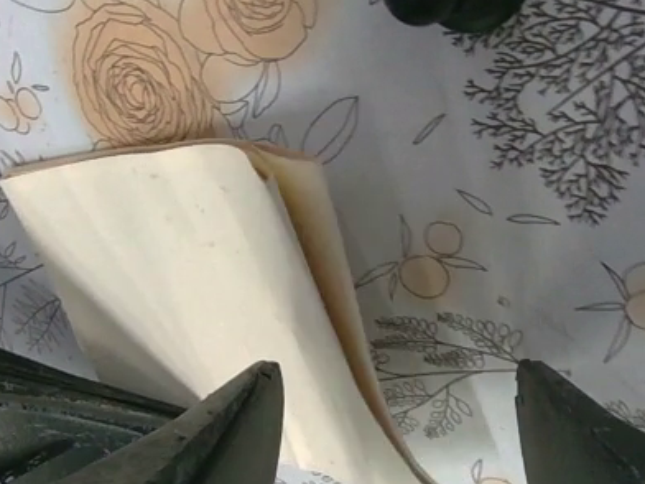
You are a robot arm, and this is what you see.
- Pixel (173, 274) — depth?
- around 7.3 in
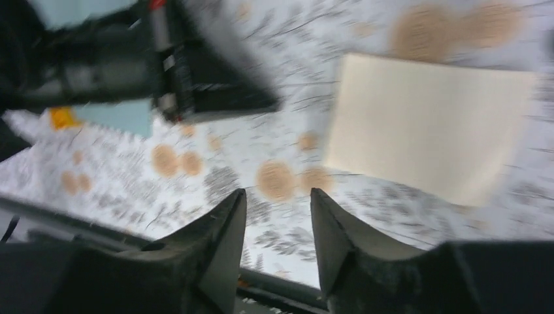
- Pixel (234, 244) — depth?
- around 4.6 in
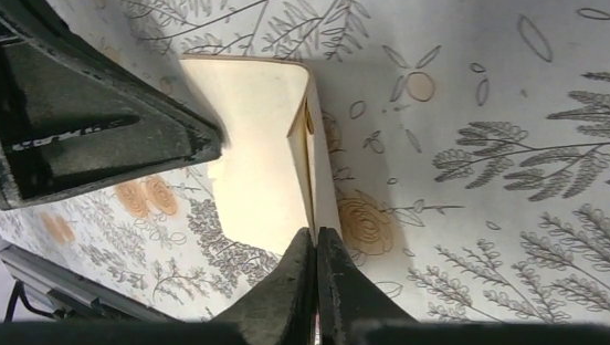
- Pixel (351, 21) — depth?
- around 5.7 in
